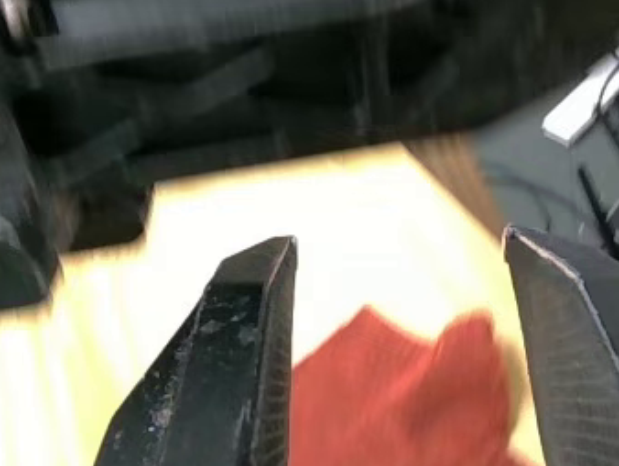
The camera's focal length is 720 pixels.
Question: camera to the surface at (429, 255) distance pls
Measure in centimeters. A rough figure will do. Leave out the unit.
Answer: 33

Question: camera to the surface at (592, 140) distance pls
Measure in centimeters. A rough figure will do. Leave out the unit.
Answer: 108

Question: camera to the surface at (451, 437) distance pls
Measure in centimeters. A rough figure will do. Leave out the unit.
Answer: 27

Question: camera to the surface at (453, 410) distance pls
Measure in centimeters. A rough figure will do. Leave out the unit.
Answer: 28

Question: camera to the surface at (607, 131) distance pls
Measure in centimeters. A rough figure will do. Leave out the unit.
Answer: 107

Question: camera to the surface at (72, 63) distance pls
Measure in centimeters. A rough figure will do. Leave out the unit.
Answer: 8

